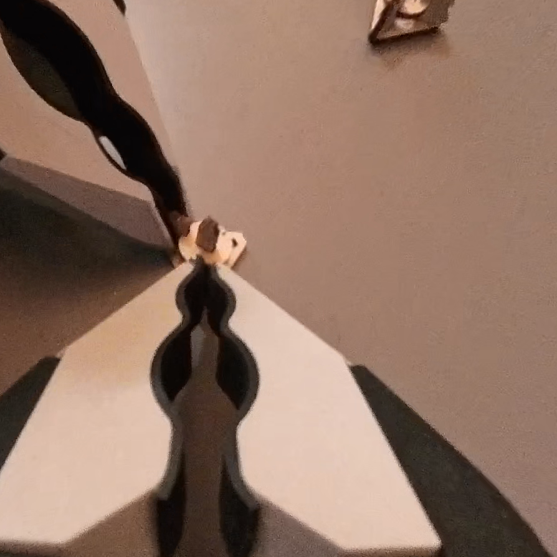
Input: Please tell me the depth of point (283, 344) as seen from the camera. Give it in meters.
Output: Roughly 0.100 m.
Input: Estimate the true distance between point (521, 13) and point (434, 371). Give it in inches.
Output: About 6.1 in apart.
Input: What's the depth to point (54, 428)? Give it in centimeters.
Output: Looks like 7.4 cm.
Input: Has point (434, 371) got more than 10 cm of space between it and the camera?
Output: yes
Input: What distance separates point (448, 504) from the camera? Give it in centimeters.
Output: Estimated at 7.1 cm.
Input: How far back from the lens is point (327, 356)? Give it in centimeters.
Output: Somewhere near 9.8 cm.
